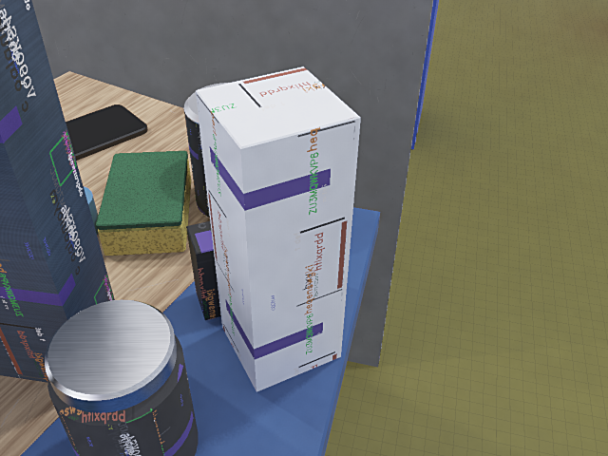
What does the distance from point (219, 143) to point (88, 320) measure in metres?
0.123

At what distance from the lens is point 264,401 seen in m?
0.425

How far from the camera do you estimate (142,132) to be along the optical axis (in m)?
0.681

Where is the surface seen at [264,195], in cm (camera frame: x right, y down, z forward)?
(-2.1, -1.7, 32.3)

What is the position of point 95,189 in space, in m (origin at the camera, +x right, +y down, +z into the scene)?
(-0.207, -0.038, 0.607)

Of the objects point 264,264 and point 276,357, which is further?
point 276,357

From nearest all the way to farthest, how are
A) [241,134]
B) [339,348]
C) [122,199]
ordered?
[241,134], [339,348], [122,199]

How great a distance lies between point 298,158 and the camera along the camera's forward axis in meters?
0.319

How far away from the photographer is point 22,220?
0.330 m

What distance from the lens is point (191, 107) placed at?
0.513m

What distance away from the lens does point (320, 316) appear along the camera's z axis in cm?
41.2

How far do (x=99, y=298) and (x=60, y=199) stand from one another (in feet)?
0.308

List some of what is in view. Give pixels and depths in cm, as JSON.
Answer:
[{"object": "box", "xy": [280, 218], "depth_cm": 33.9}, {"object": "sponge", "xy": [145, 203], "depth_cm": 53.2}]

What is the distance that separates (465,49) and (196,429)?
230.9cm

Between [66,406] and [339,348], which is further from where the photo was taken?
[339,348]

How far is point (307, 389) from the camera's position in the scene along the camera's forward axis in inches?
17.05

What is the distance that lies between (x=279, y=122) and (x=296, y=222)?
61 mm

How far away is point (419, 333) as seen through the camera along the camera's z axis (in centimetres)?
132.1
